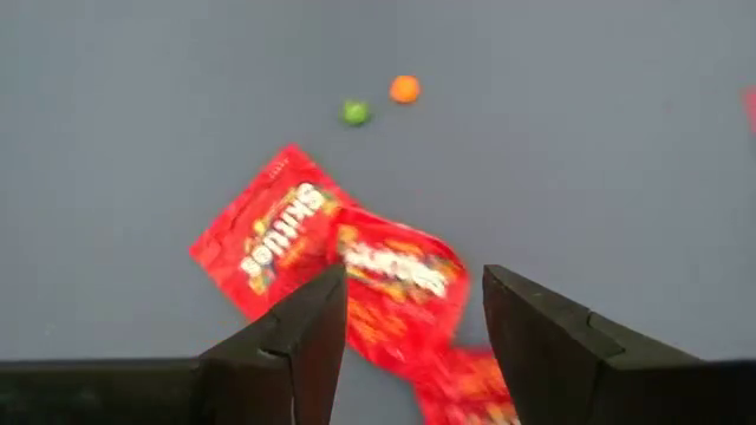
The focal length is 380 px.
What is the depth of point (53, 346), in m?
0.206
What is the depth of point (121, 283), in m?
0.211
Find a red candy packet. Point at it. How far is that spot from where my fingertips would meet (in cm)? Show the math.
Where the fingertips would meet: pixel (417, 279), depth ≈ 10.9 cm
Red candy packet: pixel (258, 252), depth ≈ 20.2 cm
Ahead = object depth − fingertip depth = 20.2 − 10.9 = 9.3 cm
Right of the fingertips ≈ -7.5 cm
Down from the fingertips ≈ 0.2 cm
Distance = √(ahead² + right² + down²) = √(9.3² + (-7.5)² + 0.2²) = 11.9 cm
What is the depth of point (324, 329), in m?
0.078
